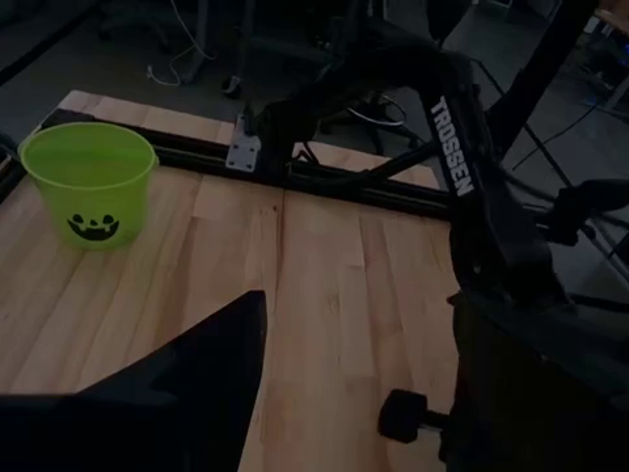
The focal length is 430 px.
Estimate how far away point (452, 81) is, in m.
0.387
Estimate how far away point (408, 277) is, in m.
0.696
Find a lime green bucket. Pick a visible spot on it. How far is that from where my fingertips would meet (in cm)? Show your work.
Where the fingertips would meet: at (365, 313), depth ≈ 11.0 cm
Lime green bucket: at (89, 161), depth ≈ 57.9 cm
Ahead = object depth - fingertip depth = 57.9 - 11.0 = 46.9 cm
Right of the fingertips ≈ -33.5 cm
Down from the fingertips ≈ -12.6 cm
Distance = √(ahead² + right² + down²) = √(46.9² + (-33.5)² + (-12.6)²) = 59.0 cm
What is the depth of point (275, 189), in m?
0.769
